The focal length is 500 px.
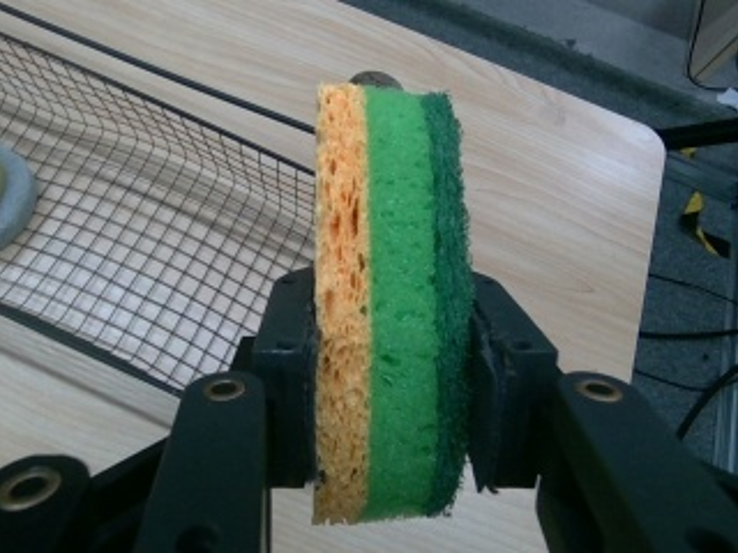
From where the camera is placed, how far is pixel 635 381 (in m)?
1.04

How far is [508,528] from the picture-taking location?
0.30 meters

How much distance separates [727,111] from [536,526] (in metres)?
1.48

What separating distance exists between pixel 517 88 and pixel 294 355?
0.43m

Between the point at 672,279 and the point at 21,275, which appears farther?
the point at 672,279

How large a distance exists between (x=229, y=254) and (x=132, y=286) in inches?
2.59

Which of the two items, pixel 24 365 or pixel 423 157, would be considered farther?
pixel 24 365

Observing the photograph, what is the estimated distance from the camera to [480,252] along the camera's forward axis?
37.5 cm

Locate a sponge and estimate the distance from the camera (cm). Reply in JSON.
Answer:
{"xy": [390, 300], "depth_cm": 8.2}

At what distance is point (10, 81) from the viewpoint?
1.187ft

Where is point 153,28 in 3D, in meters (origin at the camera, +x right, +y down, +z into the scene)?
(-0.179, -0.206, 0.404)

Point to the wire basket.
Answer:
(139, 217)

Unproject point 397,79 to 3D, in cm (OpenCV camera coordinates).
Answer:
(2.4, -16.7, 42.6)

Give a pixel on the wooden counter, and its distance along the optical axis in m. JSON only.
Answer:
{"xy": [545, 173], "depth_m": 0.413}

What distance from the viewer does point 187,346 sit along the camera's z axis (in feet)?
1.02

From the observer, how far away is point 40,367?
0.956 ft

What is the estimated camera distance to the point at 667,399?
1028mm

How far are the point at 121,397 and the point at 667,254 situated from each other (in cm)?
120.1

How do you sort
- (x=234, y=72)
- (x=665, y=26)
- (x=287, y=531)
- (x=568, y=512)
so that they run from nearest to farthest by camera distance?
(x=568, y=512) < (x=287, y=531) < (x=234, y=72) < (x=665, y=26)

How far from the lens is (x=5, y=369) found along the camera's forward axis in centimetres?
28.8
